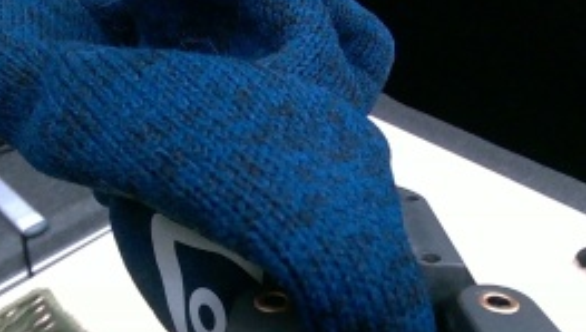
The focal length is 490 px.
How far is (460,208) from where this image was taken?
0.61 m

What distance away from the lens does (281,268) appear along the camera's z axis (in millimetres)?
70

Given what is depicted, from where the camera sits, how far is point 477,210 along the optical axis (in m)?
0.61

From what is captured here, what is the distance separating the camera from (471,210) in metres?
0.61

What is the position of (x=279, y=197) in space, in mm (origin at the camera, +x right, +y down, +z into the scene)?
(-2, 5, 72)

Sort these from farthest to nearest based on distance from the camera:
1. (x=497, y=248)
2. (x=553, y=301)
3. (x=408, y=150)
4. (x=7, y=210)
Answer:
(x=7, y=210) → (x=408, y=150) → (x=497, y=248) → (x=553, y=301)

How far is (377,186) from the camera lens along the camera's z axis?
0.08m

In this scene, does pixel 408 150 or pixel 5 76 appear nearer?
pixel 5 76

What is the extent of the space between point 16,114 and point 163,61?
28 mm

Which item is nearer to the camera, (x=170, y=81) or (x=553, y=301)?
(x=170, y=81)

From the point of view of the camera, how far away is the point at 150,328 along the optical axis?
45.4cm

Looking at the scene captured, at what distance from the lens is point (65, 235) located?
1460 millimetres

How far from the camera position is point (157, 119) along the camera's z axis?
76 millimetres

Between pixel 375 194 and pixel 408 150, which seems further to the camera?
pixel 408 150

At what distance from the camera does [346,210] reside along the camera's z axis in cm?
7.2

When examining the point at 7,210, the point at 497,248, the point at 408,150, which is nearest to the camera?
the point at 497,248

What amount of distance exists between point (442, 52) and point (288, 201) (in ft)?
5.16

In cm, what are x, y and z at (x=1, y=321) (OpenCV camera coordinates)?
(-19.9, 10.7, 33.1)

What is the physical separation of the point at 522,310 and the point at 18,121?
8.8 cm

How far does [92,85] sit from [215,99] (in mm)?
20

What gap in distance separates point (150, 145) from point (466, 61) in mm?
1540

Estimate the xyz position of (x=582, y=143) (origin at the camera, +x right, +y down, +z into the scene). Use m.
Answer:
(0.824, -0.064, 1.339)

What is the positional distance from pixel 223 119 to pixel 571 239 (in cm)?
62.4
